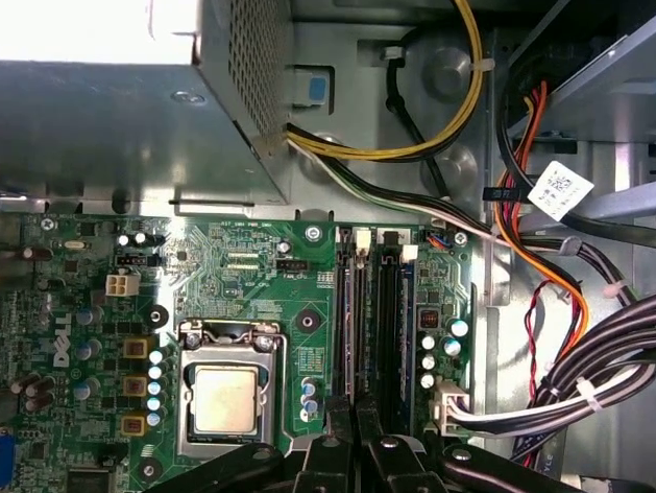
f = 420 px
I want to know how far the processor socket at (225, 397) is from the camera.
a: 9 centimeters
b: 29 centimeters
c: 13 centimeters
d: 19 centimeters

d

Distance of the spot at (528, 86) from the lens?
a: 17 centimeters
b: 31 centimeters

a

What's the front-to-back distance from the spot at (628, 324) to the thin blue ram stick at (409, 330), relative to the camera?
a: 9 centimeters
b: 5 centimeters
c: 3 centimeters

b

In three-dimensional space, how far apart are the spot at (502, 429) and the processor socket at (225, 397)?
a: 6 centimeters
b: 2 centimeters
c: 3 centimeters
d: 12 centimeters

d

